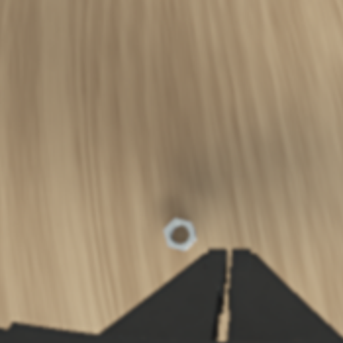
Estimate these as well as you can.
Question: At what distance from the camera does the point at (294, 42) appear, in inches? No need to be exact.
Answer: 6 inches.

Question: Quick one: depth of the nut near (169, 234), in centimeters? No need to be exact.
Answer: 15 centimeters.

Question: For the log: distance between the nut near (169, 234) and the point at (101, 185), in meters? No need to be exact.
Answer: 0.03 meters.

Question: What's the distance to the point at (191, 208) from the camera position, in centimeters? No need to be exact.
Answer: 15 centimeters.

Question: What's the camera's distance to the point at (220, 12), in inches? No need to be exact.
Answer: 6 inches.

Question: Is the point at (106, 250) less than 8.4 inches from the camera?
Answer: Yes.

